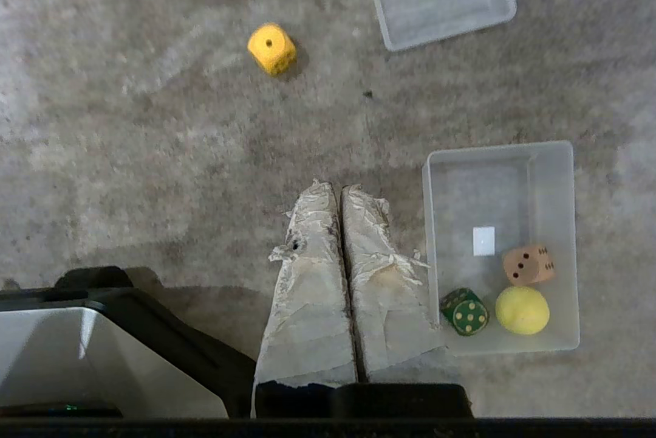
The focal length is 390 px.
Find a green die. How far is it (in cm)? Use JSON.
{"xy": [462, 308], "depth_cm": 52.3}
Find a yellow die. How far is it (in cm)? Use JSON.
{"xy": [270, 46], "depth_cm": 52.8}
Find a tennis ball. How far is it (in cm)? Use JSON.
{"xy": [522, 305], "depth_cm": 51.5}
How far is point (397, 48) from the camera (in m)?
0.560
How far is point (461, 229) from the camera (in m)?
0.569
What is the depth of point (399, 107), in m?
0.568
